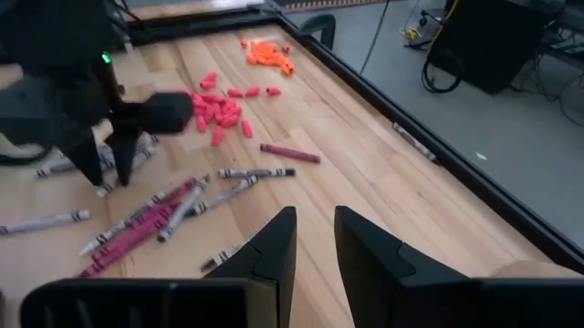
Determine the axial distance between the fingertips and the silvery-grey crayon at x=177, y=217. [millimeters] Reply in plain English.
Approximately 167mm.
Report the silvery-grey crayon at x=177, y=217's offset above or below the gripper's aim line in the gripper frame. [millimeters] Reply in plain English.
Shift 99mm down.
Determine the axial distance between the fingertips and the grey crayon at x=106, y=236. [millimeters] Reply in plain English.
Approximately 143mm.
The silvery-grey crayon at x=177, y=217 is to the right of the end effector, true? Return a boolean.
false
